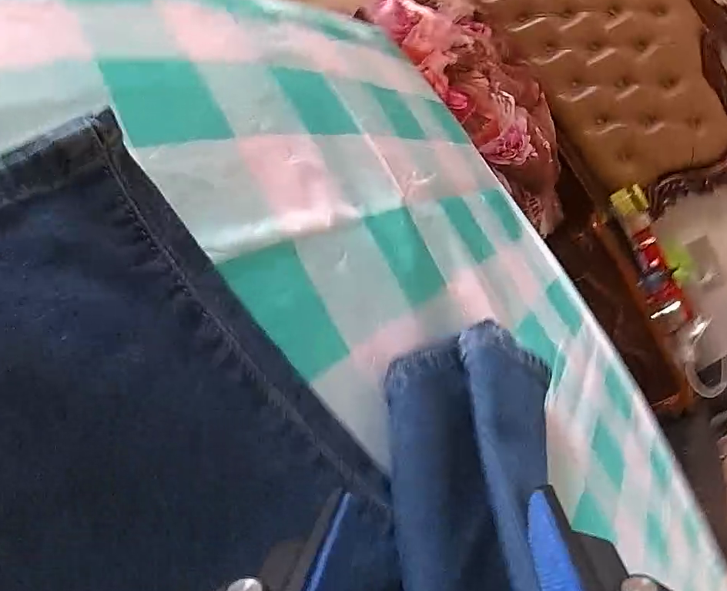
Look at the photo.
From the viewpoint of this photo, the spot at pixel column 280, row 584 is 73 millimetres away.
Measured point to point, the spot at pixel column 440, row 407 and the spot at pixel column 547, row 282 are 253 millimetres apart.
When the spot at pixel column 554, row 84 and the spot at pixel column 440, row 407 are compared by camera distance, the farther is the spot at pixel column 554, row 84.
The depth at the spot at pixel column 293, row 22 is 308 millimetres.
Of the spot at pixel column 258, row 61 and the spot at pixel column 660, row 4, the one in front from the camera's view is the spot at pixel column 258, row 61.
